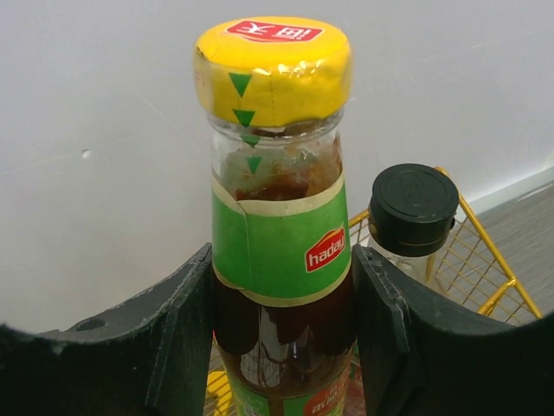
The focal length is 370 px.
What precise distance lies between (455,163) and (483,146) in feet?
0.134

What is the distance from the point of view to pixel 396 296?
0.301 feet

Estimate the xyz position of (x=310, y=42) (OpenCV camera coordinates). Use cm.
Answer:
(0.6, -3.1, 7.0)

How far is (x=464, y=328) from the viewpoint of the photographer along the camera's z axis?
2.58 inches

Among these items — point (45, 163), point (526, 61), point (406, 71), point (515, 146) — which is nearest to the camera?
point (45, 163)

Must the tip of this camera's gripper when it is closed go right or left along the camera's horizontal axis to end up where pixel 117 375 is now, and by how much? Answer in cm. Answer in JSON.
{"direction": "left", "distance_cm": 3.0}

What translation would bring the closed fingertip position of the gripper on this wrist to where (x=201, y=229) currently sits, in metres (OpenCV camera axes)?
(-0.072, 0.000, 0.187)

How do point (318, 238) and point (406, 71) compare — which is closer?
point (318, 238)

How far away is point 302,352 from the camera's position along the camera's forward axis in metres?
0.105

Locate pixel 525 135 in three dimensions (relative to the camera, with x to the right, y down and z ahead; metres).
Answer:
(0.321, -0.093, 0.460)

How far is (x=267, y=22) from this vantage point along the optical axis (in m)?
0.081

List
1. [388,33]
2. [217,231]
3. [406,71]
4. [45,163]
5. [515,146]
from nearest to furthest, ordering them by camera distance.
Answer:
[217,231] < [45,163] < [388,33] < [406,71] < [515,146]

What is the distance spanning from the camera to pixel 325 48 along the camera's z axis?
0.224ft

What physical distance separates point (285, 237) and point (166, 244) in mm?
267

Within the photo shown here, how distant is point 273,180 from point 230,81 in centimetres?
2.1

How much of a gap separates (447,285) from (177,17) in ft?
1.253

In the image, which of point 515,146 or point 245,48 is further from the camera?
point 515,146

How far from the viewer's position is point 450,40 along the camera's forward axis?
0.304m

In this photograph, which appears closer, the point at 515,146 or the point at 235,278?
the point at 235,278

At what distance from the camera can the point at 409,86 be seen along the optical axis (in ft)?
1.050

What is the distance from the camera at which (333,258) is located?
94 millimetres

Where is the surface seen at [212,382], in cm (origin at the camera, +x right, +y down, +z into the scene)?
(-6.0, 16.3, 35.2)

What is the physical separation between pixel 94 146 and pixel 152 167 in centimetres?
4.0

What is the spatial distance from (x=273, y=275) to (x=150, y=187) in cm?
21.8

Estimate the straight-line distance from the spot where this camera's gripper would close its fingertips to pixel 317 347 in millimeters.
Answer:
48

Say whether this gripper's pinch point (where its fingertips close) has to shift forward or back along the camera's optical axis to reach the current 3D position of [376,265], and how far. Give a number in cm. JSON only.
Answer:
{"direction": "back", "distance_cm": 3.2}

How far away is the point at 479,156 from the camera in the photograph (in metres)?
0.447
